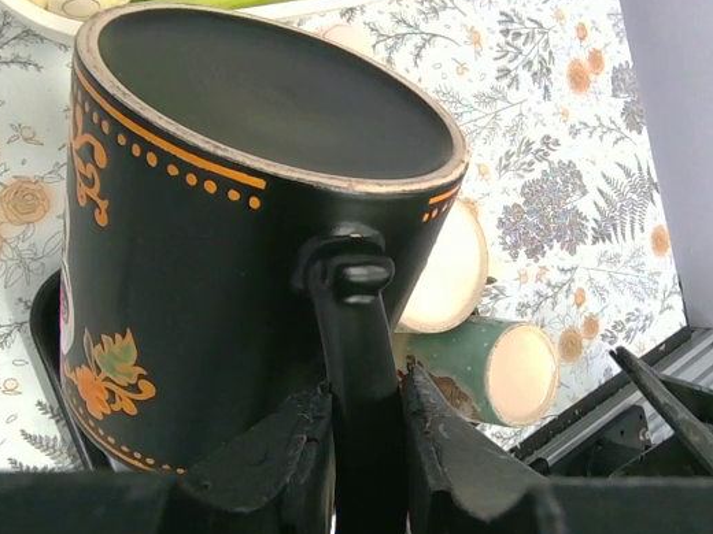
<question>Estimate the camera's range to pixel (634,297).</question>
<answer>70.9cm</answer>
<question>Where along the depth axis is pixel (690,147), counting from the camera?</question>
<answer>75.9cm</answer>
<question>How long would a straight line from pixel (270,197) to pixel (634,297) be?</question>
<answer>69.2cm</answer>
